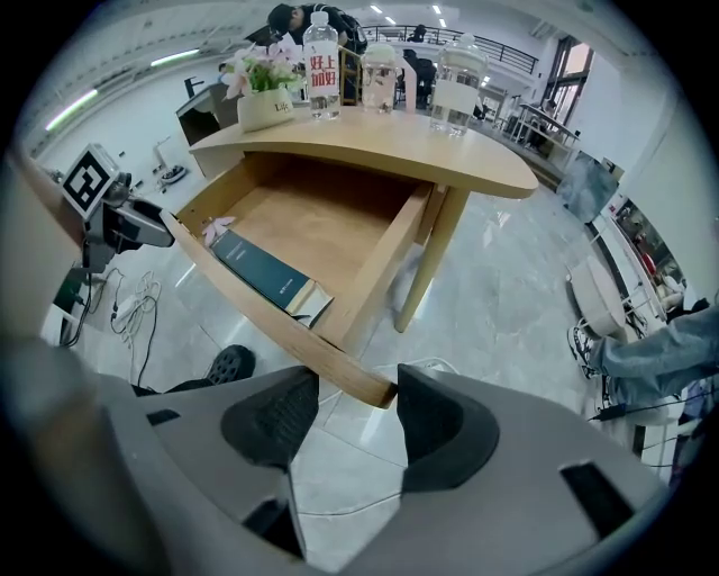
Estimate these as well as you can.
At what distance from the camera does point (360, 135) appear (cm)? Close to 17.1 centimetres.
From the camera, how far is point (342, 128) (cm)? Close to 19.8 centimetres.
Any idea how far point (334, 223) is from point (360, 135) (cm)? I get 12.3 centimetres.
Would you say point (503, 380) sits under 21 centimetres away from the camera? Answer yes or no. No
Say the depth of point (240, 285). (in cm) 11.7 centimetres or so.
